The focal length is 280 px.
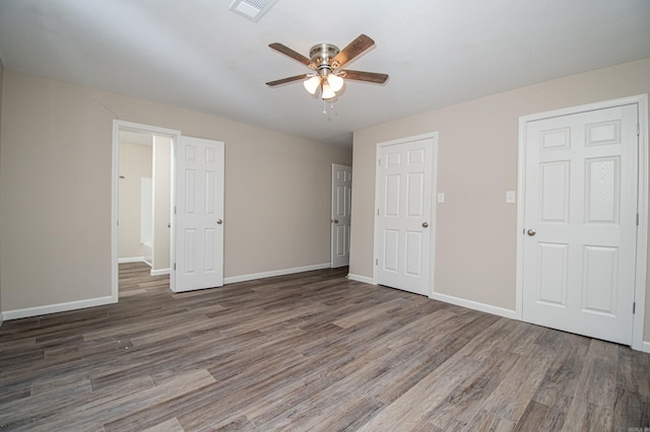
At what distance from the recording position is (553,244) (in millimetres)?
2844

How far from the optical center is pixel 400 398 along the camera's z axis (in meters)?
1.73

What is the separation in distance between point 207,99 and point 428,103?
110 inches

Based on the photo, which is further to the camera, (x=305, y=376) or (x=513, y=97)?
(x=513, y=97)

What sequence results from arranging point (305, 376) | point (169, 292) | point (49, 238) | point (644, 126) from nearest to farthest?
point (305, 376), point (644, 126), point (49, 238), point (169, 292)

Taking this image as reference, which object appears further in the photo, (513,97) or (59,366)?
(513,97)

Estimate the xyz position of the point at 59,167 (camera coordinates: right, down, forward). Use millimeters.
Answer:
(-2941, -534, 3068)

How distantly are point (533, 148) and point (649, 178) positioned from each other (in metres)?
0.90

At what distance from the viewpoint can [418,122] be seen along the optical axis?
3.87m

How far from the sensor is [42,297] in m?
2.99

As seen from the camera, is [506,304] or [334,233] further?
[334,233]

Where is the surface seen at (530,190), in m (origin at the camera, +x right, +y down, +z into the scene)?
(2.20, -0.28, 2.96)

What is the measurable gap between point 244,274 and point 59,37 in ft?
11.3

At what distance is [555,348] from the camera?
95.2 inches

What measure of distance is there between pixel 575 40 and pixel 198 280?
4809 millimetres

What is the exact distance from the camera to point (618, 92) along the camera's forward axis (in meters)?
2.52

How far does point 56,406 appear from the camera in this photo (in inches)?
63.9

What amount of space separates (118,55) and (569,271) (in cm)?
475

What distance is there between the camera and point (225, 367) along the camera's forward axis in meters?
2.05

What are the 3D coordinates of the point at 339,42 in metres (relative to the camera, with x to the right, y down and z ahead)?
(0.12, -1.40, 2.23)

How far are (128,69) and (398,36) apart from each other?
8.52 feet

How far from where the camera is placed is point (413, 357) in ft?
7.30

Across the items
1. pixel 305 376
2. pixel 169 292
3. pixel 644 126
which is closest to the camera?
pixel 305 376
